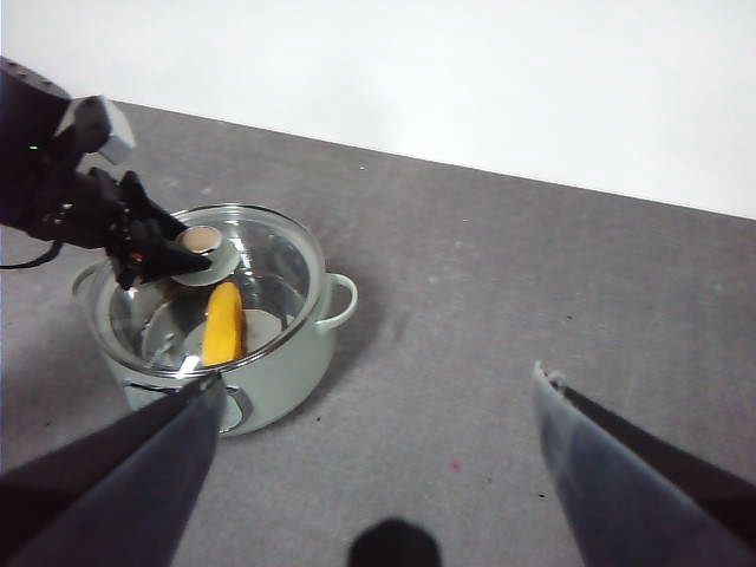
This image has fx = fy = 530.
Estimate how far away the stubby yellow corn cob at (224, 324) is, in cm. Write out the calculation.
Real size: about 3.7 cm
Edges: (207, 323), (242, 325)
Apparent size = sqrt((242 - 207)^2 + (325 - 323)^2) = 35 px
Distance = focal length * real size / apparent size = 530 * 3.7 / 35 = 56.0 cm
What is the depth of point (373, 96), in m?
0.88
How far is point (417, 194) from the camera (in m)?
0.86
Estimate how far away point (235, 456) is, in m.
0.56
